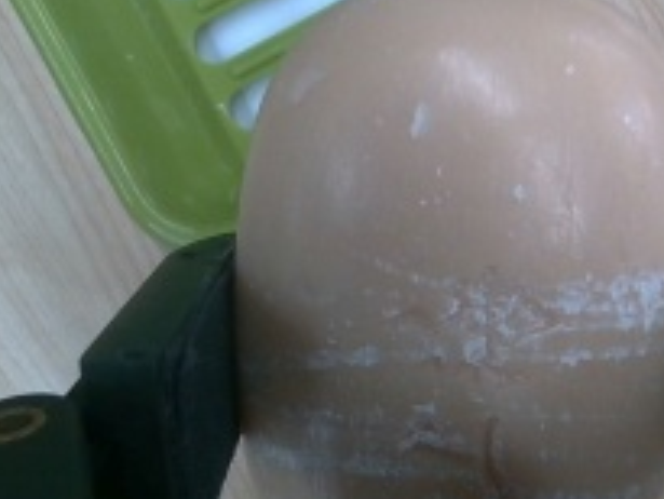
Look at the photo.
How far is the spot at (x=574, y=215) to the spot at (x=163, y=481) (cm)? A rough figure will do. -> 5
how far apart the spot at (x=584, y=328) and the spot at (x=218, y=257)
Answer in cm. A rough figure will do. -> 5
How far does the spot at (x=348, y=341) lie from the point of view of this shot (cm)? A rough figure will do. -> 8
Determine whether the spot at (x=215, y=63) or the spot at (x=412, y=474) is closer to the camera. -> spot at (x=412, y=474)
